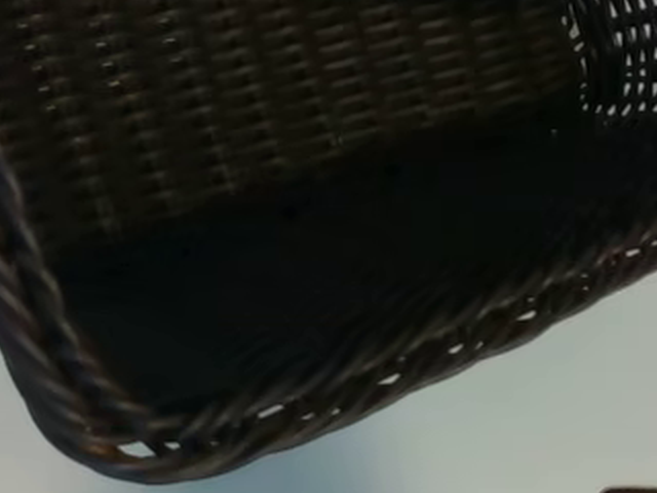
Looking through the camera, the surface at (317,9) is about 0.355m away.
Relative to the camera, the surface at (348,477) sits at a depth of 0.382m.
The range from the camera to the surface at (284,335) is 0.263m.
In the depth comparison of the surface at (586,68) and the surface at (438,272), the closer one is the surface at (438,272).
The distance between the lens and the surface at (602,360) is 0.455m.
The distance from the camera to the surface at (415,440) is 0.399m.
